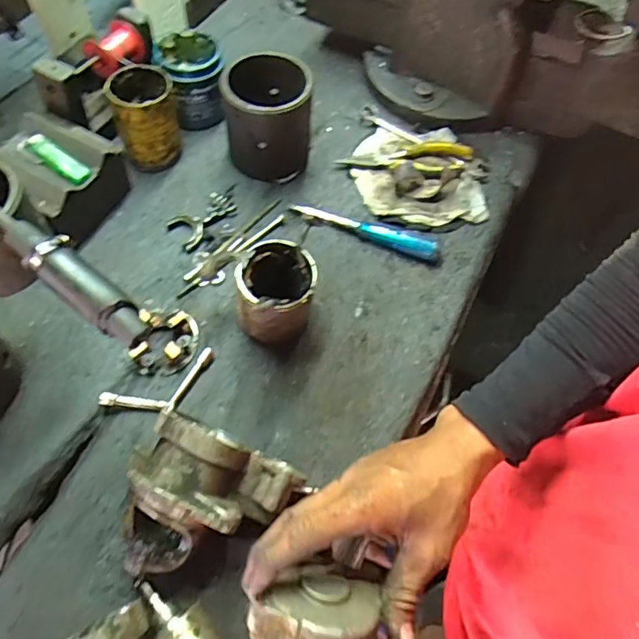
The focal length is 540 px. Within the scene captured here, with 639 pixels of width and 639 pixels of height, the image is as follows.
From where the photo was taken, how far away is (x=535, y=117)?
2.431 ft

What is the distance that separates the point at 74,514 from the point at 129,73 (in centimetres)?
50.7

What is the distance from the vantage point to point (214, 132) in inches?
30.00

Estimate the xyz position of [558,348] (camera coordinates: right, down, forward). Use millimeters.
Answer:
(171, 19, 396)

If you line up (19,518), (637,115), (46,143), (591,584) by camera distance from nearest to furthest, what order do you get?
(591,584)
(19,518)
(46,143)
(637,115)

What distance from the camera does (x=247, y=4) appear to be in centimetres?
90.0

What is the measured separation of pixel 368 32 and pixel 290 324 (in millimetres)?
490

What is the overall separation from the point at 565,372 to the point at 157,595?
0.377 meters

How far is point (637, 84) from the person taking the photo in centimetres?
66.0

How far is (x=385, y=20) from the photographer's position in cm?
74.8

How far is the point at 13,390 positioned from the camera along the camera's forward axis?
56.5 cm

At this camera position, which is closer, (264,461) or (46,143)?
(264,461)

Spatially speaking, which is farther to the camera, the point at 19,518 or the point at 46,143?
the point at 46,143

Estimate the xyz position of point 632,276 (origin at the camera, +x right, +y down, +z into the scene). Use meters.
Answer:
(0.222, -0.032, 0.387)

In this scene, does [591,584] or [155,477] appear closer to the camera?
[591,584]

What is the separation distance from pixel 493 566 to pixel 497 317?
4.044ft

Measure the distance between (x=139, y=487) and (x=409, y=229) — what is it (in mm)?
431

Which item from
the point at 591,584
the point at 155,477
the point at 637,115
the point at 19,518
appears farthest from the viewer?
the point at 637,115

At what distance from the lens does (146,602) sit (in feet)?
1.592

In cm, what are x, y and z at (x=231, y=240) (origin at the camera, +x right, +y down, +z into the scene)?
(-11.1, -10.1, 67.3)

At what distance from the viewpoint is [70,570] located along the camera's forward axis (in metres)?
0.514

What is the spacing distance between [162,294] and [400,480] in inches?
14.92

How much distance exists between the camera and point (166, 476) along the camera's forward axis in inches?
18.57
